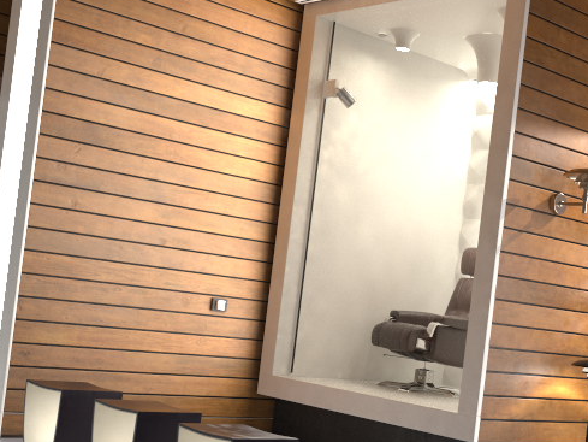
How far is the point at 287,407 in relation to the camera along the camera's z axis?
7322 millimetres

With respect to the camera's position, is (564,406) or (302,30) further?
(302,30)

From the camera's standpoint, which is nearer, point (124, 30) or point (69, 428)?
point (69, 428)

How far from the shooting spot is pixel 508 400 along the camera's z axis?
19.3 ft

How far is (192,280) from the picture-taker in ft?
23.0

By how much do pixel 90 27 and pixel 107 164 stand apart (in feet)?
2.65

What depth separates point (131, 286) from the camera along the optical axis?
22.2ft

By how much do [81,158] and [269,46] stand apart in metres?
1.60

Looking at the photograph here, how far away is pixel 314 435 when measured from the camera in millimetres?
7059

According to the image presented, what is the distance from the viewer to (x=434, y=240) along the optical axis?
813cm

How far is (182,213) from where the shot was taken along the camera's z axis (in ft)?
22.9

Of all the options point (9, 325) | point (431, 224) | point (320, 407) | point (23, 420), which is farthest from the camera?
point (431, 224)

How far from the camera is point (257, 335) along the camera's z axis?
735cm

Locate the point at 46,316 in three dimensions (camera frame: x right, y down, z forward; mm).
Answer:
(-1436, 562, 6419)

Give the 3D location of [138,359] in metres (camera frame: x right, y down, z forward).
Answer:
(-0.96, 0.87, 6.79)

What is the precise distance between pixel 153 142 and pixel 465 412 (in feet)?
8.53

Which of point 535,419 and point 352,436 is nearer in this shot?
point 535,419

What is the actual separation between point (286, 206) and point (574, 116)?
211 centimetres

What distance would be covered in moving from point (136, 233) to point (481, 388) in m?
2.39

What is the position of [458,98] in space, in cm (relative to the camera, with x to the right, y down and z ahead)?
(128, -95, 825)

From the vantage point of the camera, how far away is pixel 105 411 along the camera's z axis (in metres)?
5.29

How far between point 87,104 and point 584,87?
116 inches

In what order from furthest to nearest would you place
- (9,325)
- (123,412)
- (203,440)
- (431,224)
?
(431,224) > (9,325) > (123,412) > (203,440)
